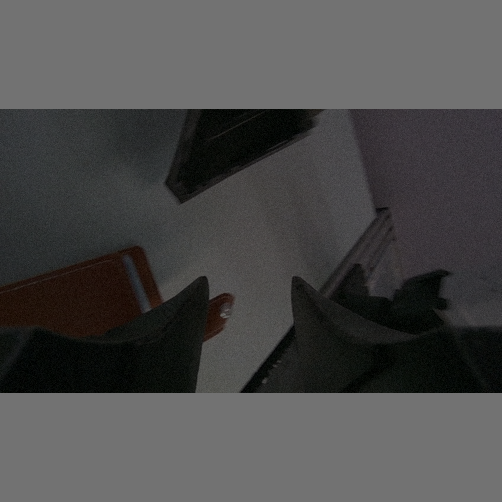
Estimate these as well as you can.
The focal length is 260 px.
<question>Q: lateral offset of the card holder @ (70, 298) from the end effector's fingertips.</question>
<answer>10.7 cm left</answer>
